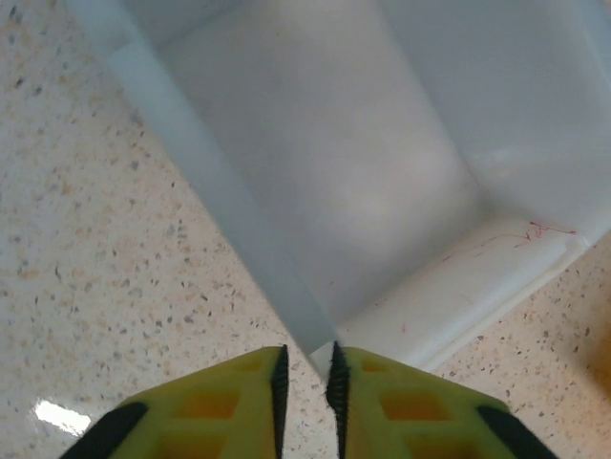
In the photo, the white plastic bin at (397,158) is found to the right of the gripper.
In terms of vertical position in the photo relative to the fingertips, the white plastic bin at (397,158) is further up.
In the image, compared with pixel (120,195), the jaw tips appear lower.
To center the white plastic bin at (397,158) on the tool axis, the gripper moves 1.6 inches right and 0.9 inches up.
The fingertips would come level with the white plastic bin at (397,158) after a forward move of 4.2 inches.
